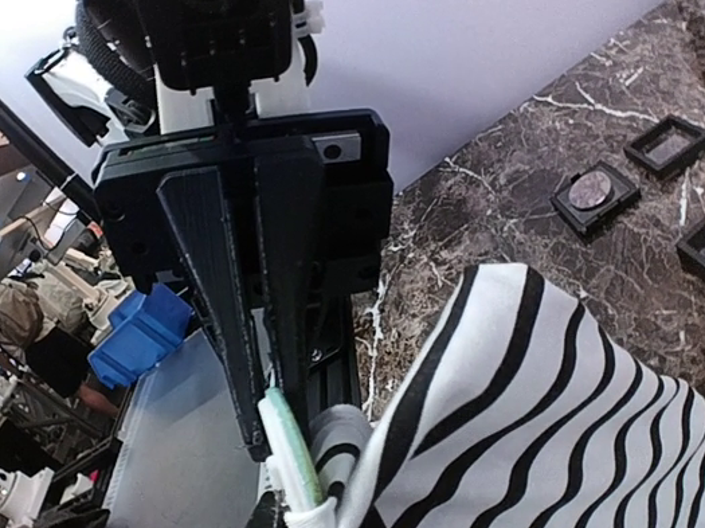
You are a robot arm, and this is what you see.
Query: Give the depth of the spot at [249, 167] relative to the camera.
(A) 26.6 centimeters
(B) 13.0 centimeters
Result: B
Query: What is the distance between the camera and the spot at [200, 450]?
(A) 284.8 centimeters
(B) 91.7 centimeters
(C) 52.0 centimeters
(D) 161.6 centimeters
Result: C
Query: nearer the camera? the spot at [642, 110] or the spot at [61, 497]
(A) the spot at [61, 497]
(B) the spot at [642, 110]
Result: B
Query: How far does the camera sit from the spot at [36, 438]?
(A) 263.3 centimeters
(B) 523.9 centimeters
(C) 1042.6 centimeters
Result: A
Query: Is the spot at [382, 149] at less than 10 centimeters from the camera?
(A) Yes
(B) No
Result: B
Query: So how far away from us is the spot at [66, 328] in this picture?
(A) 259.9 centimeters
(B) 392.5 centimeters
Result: A
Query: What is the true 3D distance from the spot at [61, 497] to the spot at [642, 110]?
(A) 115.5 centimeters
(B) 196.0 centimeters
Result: A
